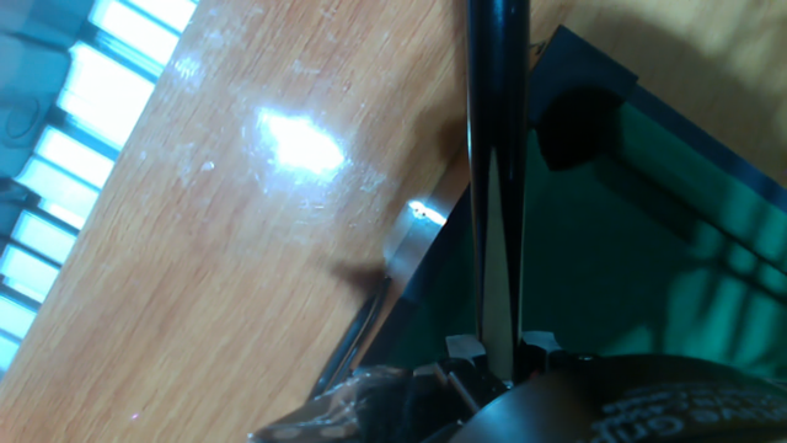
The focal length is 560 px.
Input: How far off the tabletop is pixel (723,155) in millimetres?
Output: 72 mm
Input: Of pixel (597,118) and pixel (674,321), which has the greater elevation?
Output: pixel (597,118)
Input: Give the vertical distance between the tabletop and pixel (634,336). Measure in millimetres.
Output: 51 mm
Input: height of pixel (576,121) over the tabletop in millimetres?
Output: 73 mm
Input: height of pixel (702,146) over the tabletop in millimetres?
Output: 73 mm
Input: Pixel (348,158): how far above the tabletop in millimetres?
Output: 0 mm
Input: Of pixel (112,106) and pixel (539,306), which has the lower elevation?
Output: pixel (112,106)
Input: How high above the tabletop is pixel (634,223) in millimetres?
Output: 55 mm
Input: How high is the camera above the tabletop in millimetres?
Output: 297 mm
